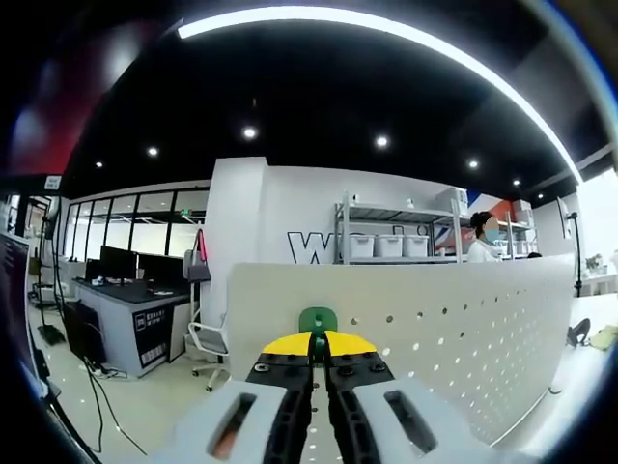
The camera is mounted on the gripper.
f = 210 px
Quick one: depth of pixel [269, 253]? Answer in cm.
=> 253cm
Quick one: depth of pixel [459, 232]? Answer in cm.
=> 205cm
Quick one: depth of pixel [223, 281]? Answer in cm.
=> 216cm
